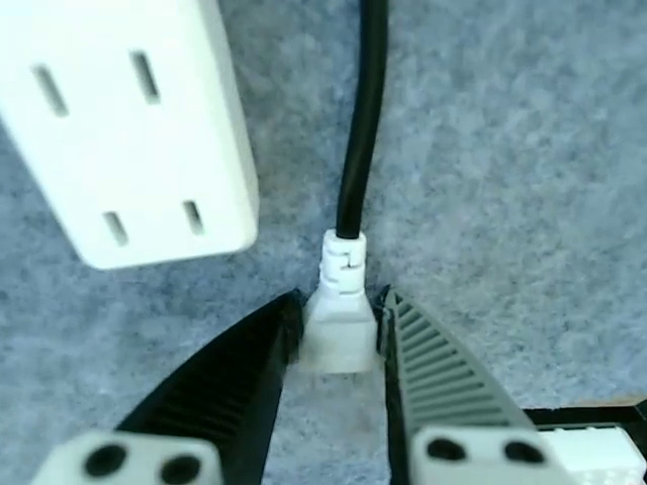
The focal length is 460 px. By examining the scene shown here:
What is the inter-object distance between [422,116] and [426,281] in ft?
0.153

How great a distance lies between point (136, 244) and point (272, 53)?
0.039 m

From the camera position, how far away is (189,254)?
77 mm

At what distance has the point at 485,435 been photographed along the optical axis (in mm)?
77

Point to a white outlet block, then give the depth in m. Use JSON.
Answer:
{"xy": [132, 121], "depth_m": 0.062}

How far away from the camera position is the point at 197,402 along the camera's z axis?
0.290 feet

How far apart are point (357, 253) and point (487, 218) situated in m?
0.033

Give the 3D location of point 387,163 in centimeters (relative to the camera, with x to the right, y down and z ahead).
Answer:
(1.3, -1.6, 9.4)

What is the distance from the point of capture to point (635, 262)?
125mm

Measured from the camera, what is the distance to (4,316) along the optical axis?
0.106 meters

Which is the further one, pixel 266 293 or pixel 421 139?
pixel 266 293

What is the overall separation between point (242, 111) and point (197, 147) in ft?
0.060

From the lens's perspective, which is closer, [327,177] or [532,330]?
[327,177]

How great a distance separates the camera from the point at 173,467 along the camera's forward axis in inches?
2.82

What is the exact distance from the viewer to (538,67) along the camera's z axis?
8.5cm

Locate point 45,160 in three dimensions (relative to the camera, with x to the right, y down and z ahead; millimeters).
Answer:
(-38, -11, 64)

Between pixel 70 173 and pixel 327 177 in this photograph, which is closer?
pixel 70 173

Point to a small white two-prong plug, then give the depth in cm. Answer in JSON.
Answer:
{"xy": [339, 334], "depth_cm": 11.4}

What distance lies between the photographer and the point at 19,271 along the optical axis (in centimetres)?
9.8
